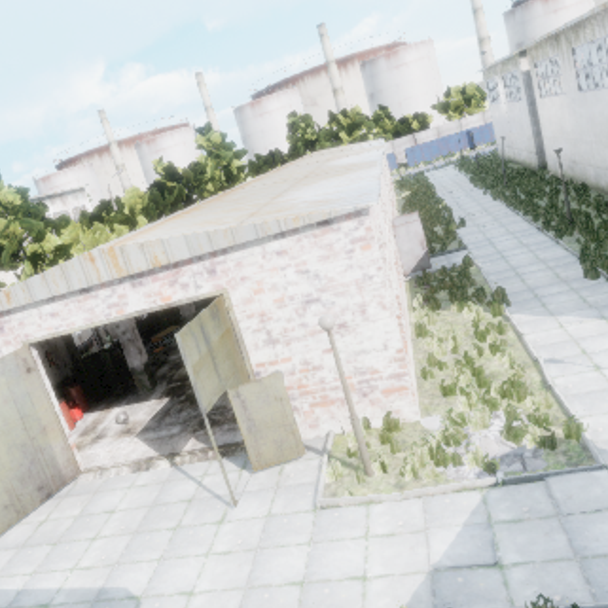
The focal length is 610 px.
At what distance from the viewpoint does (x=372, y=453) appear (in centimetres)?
1322

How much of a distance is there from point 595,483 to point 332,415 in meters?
5.66

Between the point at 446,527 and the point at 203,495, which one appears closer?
the point at 446,527

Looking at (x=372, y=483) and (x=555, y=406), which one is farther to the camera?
(x=555, y=406)

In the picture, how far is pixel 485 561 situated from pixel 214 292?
7749mm

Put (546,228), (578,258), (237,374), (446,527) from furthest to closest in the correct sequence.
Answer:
(546,228), (578,258), (237,374), (446,527)

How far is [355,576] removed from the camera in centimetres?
963

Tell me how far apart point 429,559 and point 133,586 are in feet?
17.4

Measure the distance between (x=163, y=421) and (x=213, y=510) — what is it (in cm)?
591

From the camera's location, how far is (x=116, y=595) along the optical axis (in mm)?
10499

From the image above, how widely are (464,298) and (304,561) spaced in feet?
40.2

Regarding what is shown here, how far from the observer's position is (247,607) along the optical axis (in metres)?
9.49

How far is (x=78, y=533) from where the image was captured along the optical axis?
12950 mm

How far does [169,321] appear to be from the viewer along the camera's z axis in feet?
97.7

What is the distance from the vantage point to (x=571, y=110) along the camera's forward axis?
112 feet

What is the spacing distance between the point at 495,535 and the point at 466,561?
0.76m

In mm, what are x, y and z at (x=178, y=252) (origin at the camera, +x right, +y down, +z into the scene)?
(-2883, -1128, 13434)

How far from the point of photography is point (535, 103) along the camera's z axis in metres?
43.4

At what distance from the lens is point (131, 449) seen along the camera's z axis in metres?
16.5

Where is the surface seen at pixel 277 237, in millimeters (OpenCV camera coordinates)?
(-666, -1421, 13346)

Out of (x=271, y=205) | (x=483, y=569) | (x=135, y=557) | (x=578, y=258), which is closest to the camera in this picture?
(x=483, y=569)

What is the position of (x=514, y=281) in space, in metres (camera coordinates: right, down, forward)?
(7.10, -0.72, 22.28)

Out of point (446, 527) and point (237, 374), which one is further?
point (237, 374)
